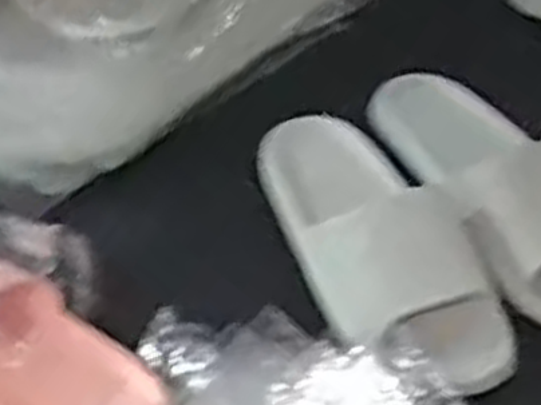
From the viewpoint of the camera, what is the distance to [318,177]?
84.7 centimetres

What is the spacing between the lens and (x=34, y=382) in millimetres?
674

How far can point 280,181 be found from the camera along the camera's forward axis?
845mm

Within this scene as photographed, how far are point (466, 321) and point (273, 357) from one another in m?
0.16

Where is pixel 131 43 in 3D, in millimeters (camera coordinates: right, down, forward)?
(-123, -141, 934)

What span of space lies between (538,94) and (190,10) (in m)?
0.37

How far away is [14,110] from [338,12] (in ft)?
1.08

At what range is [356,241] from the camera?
0.78 metres

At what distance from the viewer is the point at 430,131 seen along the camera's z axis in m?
0.86

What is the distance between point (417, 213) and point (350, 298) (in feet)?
0.29

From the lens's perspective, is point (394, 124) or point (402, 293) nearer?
point (402, 293)

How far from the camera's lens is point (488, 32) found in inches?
41.19

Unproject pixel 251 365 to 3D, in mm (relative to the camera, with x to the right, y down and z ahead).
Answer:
(-12, 99, 645)

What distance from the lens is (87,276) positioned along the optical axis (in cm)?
78.8

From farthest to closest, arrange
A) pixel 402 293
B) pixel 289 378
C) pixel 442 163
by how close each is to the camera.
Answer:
pixel 442 163 → pixel 402 293 → pixel 289 378

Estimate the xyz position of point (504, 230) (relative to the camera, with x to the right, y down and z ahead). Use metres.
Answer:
(0.173, 0.021, 0.791)

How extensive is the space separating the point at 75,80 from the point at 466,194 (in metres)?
0.33

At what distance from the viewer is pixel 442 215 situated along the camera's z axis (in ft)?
2.65

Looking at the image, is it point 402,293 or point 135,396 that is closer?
point 135,396

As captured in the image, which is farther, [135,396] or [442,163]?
[442,163]

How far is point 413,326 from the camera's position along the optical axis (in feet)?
2.41

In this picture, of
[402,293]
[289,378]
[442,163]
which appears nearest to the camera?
[289,378]

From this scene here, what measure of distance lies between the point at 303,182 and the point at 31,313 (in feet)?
0.81
